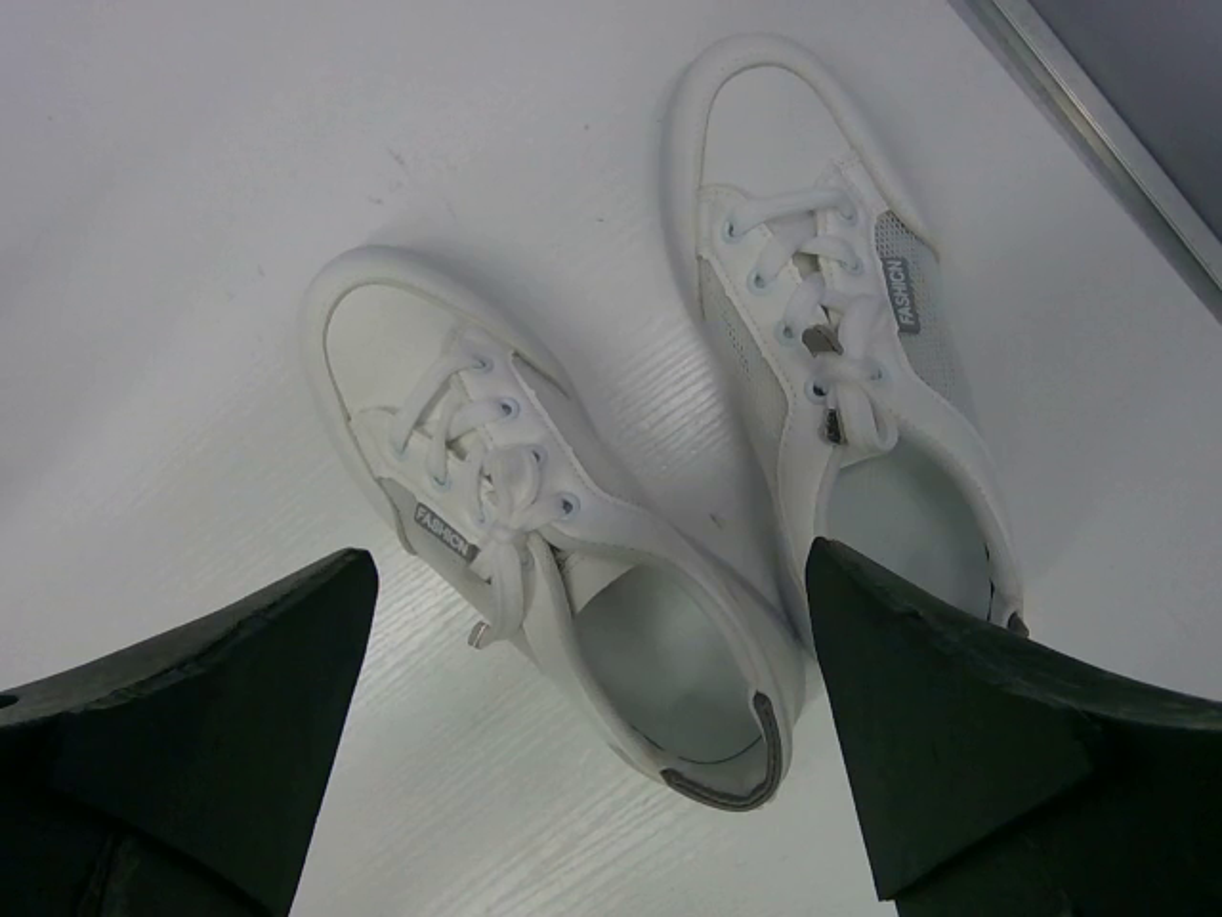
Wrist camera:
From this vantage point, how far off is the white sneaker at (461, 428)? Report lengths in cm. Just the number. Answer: 23.9
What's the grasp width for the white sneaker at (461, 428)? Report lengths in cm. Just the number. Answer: 6.8
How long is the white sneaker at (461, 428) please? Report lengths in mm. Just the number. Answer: 228
